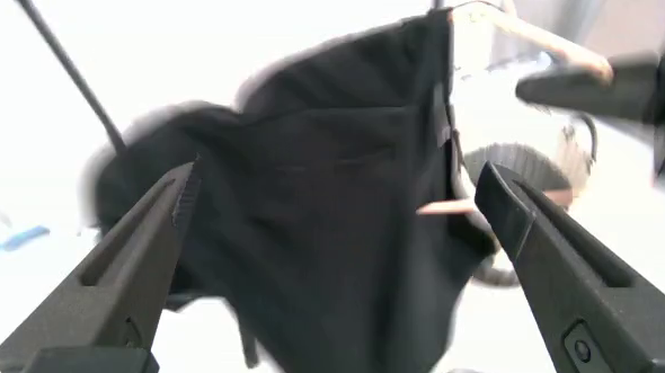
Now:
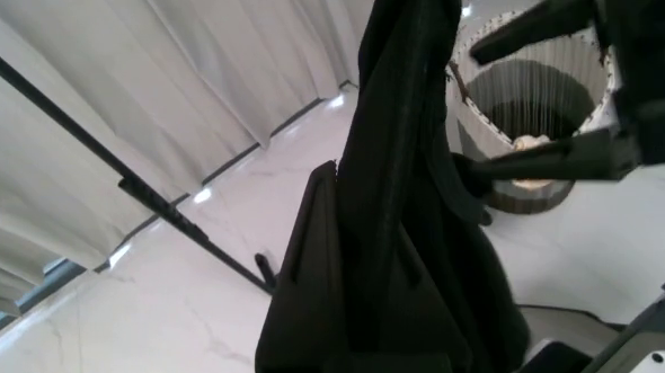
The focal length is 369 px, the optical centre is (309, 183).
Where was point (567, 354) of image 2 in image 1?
out of view
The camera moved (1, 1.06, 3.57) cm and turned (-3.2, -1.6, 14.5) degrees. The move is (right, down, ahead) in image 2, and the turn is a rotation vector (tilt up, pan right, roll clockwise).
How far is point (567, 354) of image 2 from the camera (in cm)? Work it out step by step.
In image 1: out of view, so can't triangulate
Depth by eye ≈ 70.5 cm
